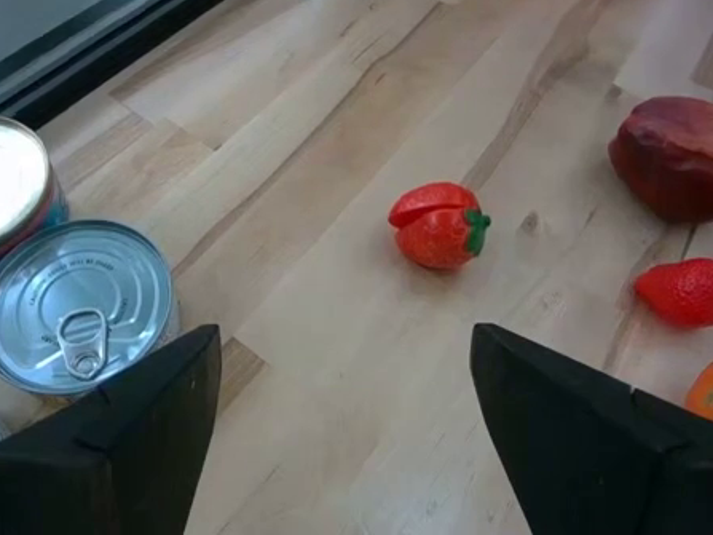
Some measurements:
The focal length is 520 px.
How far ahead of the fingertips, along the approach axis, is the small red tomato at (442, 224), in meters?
Projected onto the approach axis, the distance from the fingertips to the small red tomato at (442, 224) comes to 0.151 m.
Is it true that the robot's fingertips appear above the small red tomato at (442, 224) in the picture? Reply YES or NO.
NO.
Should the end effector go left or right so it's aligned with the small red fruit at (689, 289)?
To line up with the small red fruit at (689, 289), the gripper must shift right.
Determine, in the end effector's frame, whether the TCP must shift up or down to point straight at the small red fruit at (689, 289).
In the gripper's own frame, the vertical direction toward the small red fruit at (689, 289) is down.
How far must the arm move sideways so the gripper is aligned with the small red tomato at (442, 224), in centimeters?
The lateral move that lines the hand up with the small red tomato at (442, 224) is 5.9 cm to the right.
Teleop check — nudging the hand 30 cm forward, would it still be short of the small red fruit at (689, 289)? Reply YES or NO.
NO
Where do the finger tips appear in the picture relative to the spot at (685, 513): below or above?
In the picture, the finger tips are above the spot at (685, 513).
